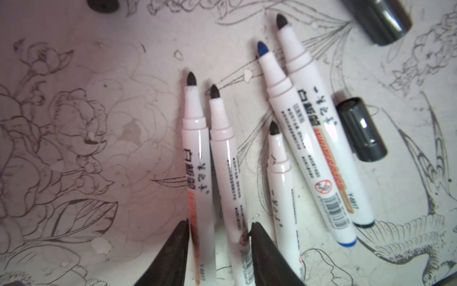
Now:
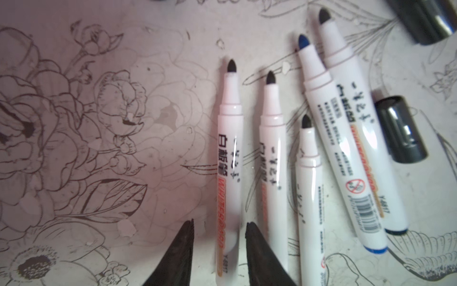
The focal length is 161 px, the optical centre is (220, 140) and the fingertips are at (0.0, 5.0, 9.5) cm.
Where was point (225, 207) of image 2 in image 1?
[196, 219]
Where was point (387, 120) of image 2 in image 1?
[348, 122]
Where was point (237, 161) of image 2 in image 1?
[204, 174]
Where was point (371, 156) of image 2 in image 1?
[337, 157]
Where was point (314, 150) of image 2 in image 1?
[283, 156]
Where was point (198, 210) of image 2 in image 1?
[173, 221]
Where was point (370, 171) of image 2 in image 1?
[338, 171]
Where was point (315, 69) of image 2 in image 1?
[275, 76]
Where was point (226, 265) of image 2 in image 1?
[202, 273]
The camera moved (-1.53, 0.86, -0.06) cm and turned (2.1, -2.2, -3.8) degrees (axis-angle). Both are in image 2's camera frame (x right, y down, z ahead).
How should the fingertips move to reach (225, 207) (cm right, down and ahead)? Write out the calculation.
Match in image 1: (196, 219)
Lens distortion: small
With the camera's turn undone = (196, 219) rotated by (-2.1, 2.2, 3.8) degrees = (196, 224)
Shift in x = 196 − 225 = -29 px
Pixels from centre = 196 − 220 = -24 px
Depth = (focal length × move right − pixels from centre × move ahead) ÷ shift = (161 × (-1.53) − (-24) × (-0.06)) ÷ (-29) = (-246.33 − 1.44) ÷ (-29) = -247.77 ÷ (-29) = 8.5 cm
Right of the camera ≈ 0.2 cm
Down from the camera ≈ 3.3 cm
Offset = (right, down, depth) − fingertips = (0.2, 3.3, 8.5) − (0.0, 5.0, 9.5) = (0.2, -1.7, -1.0) cm
Between the fingers? no
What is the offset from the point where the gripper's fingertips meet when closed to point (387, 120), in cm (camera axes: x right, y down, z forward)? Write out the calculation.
Match in image 1: (348, 122)
Lens distortion: small
With the camera's turn undone = (348, 122) rotated by (-2.1, 2.2, 3.8) degrees = (359, 136)
Shift in x = 359 − 387 = -28 px
Pixels from centre = 359 − 220 = 139 px
Depth = (focal length × move right − pixels from centre × move ahead) ÷ shift = (161 × (-1.53) − 139 × (-0.06)) ÷ (-28) = (-246.33 − (-8.34)) ÷ (-28) = -237.99 ÷ (-28) = 8.5 cm
Right of the camera = (x − centre x) × depth ÷ focal length = (387 − 220) × 8.5 ÷ 161 = 8.8 cm
Down from the camera = (y − centre y) × depth ÷ focal length = (120 − 140) × 8.5 ÷ 161 = -1.1 cm
Offset = (right, down, depth) − fingertips = (8.8, -1.1, 8.5) − (0.0, 5.0, 9.5) = (8.8, -6.1, -1.0) cm
Between the fingers? no
